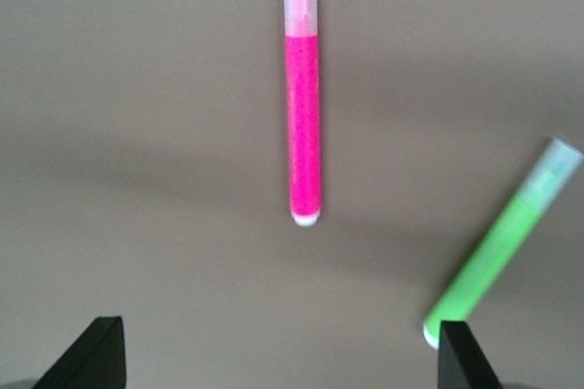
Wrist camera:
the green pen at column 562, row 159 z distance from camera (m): 0.27
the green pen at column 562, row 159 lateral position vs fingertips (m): 0.13 right
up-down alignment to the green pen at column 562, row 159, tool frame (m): 0.04 up
